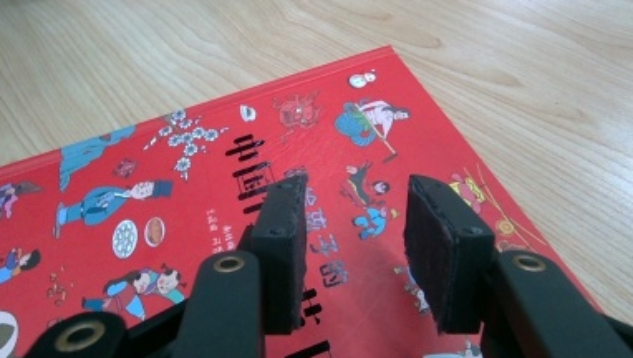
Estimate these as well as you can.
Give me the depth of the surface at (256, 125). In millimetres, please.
172 millimetres
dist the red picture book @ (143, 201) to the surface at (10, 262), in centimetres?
5.4 centimetres
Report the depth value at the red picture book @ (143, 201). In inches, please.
6.0 inches
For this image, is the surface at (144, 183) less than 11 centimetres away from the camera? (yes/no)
no
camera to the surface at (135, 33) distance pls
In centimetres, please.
25.4 centimetres
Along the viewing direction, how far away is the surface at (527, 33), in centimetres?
20.4 centimetres
